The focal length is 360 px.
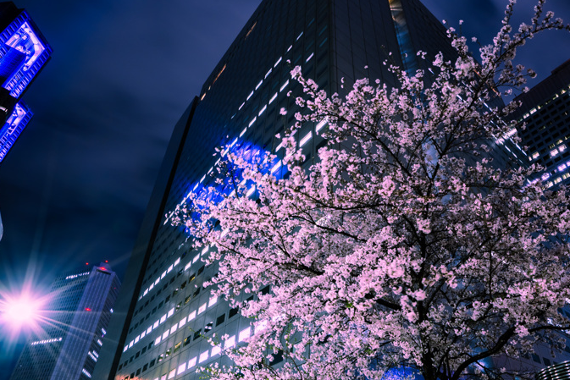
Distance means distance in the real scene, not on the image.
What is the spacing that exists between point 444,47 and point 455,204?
69.1 metres

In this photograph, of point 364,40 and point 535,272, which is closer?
point 535,272

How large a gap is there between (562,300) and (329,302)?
6.28 meters

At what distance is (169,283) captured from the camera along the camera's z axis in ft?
183

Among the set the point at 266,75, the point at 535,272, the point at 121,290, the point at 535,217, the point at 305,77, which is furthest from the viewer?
the point at 121,290

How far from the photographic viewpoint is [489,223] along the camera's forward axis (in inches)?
377

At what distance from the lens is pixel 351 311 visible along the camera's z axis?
1021cm

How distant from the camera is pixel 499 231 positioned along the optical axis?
943 cm

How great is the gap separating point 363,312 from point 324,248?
130 inches

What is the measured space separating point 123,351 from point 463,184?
68.8m

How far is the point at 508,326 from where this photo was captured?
11877mm

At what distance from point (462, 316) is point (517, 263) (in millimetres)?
2224

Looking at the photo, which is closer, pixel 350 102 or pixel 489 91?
pixel 489 91

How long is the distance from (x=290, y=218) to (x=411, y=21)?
6352cm

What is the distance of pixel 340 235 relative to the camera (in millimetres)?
12891

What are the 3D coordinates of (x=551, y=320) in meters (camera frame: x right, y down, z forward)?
(7.66, 3.74, 9.18)

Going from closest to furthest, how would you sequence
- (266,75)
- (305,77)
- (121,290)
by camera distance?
(305,77) → (266,75) → (121,290)

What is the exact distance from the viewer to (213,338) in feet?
107

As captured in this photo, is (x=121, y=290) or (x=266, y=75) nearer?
(x=266, y=75)

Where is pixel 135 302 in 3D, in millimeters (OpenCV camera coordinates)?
(-27282, 21119, 71215)

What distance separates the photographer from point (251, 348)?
14.2 m

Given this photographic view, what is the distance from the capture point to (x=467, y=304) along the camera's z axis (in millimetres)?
10196

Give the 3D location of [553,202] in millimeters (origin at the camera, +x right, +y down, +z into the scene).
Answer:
(8108, 359, 9849)
